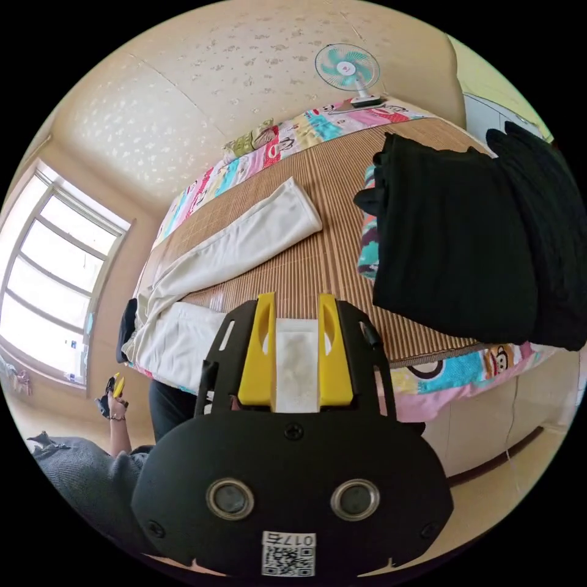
**Question:** Find a bed and give the pixel.
**Answer:** (330, 257)

**Question:** Which sits closer to the camera, the point at (203, 255) or the point at (192, 353), in this frame?
**Answer:** point at (192, 353)

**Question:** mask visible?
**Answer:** no

